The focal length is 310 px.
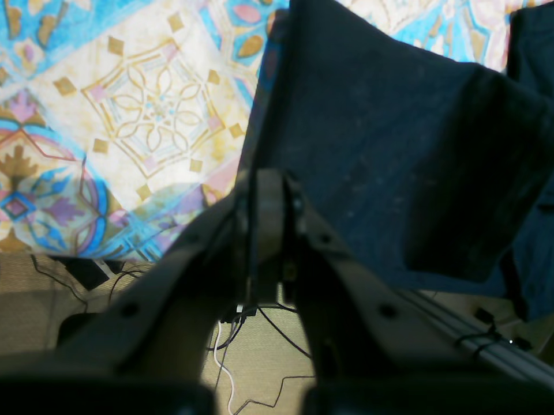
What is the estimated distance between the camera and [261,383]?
1.305 metres

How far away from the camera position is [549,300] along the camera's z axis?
0.324 meters

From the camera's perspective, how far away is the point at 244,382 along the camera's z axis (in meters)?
1.280

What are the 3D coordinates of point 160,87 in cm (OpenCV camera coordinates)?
(-6.6, -6.8, 17.7)

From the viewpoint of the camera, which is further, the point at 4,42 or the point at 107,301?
the point at 107,301

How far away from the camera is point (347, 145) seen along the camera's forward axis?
0.204 metres

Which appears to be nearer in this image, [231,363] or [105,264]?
[105,264]

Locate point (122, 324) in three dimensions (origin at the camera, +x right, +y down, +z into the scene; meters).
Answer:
(-0.030, 0.023, 0.059)

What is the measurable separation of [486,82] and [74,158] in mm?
259

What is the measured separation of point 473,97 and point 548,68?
13.1 centimetres

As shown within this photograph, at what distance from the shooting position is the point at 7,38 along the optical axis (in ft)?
0.488

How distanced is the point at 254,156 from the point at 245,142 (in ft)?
0.046

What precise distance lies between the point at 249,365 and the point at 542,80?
1.297 m

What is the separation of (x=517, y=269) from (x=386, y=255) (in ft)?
0.522

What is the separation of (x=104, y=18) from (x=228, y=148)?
3.69 inches

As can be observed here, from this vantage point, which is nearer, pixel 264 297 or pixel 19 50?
pixel 264 297

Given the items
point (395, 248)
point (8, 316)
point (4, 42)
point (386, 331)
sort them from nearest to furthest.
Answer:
point (386, 331), point (4, 42), point (395, 248), point (8, 316)

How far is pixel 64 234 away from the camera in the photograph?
0.570 feet

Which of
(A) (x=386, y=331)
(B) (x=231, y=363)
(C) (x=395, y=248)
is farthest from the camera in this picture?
(B) (x=231, y=363)

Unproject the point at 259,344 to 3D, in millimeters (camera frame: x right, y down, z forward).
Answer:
(-70, 562, 1270)

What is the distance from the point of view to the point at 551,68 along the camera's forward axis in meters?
0.280

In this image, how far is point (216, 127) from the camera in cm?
19.3

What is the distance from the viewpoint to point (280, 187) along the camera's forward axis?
0.350 ft
